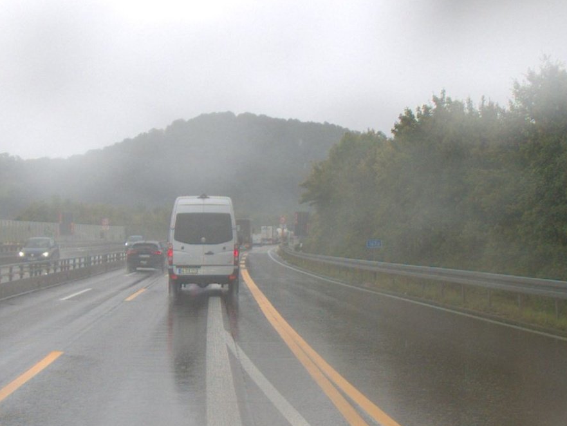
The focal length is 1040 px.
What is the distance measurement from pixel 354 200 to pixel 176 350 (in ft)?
151

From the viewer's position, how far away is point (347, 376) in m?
11.8

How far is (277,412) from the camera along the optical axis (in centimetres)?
911

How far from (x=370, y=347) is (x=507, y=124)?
9054mm

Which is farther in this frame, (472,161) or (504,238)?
(472,161)

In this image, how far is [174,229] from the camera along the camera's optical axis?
27850mm

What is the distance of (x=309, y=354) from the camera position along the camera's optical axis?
1379 cm

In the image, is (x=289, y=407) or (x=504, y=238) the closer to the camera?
(x=289, y=407)

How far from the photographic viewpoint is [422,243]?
45033mm

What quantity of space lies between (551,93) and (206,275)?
10.8 meters

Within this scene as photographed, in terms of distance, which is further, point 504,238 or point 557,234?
point 504,238

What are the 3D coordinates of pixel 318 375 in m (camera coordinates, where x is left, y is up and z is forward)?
(-0.39, -1.73, 11.66)

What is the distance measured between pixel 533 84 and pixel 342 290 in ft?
30.9

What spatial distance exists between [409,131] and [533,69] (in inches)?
465

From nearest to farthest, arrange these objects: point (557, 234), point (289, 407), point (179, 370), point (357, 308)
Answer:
point (289, 407)
point (179, 370)
point (557, 234)
point (357, 308)

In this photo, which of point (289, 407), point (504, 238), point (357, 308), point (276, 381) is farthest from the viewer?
point (357, 308)

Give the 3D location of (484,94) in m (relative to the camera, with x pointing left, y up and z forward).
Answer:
(-7.80, 4.37, 41.10)

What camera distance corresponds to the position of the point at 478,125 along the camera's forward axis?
39.2 metres

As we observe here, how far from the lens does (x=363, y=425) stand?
865cm

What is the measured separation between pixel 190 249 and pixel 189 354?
2660 mm

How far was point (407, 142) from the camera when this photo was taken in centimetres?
4643

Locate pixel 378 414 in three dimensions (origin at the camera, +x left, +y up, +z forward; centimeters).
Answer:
(-84, -169, 920)

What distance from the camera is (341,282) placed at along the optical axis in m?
37.3
